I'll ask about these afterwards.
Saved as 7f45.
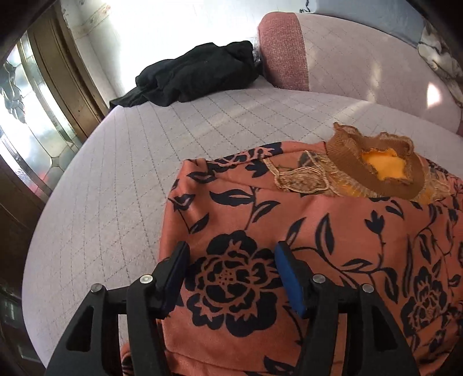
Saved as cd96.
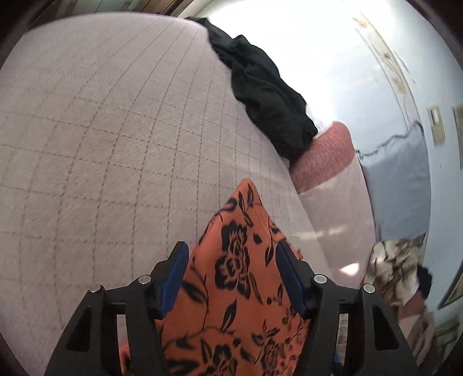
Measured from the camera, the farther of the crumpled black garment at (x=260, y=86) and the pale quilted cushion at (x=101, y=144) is the crumpled black garment.
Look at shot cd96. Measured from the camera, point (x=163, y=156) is 8.0 inches away.
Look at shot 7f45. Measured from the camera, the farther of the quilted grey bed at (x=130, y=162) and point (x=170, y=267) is the quilted grey bed at (x=130, y=162).
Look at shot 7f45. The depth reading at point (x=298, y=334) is 3.2 inches.
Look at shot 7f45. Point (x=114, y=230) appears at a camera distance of 6.9 inches.
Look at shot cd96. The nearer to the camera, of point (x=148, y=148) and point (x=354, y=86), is point (x=148, y=148).
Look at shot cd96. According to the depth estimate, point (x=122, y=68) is 6.8 inches from the camera.
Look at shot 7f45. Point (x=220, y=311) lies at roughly 4.0 inches from the camera.
